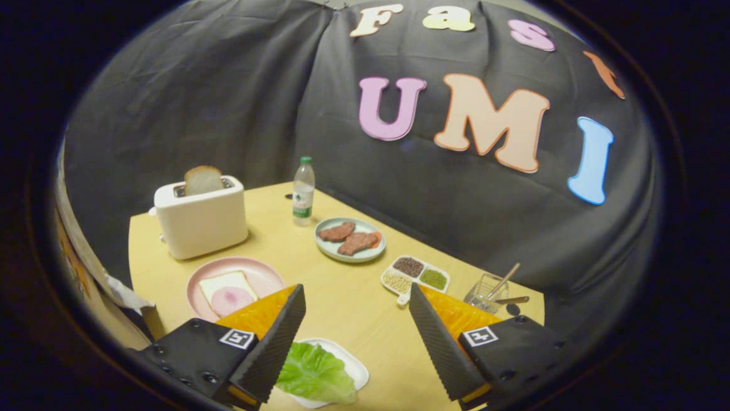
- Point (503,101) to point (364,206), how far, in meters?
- It comes to 0.67 m.
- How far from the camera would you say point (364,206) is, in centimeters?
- The camera is 85 cm from point (364,206).
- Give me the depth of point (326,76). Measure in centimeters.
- I'd say 75 cm.
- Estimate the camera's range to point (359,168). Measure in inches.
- That's 32 in.
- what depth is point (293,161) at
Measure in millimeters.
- Around 1047 mm.
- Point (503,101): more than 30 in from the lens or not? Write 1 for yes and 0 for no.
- 0
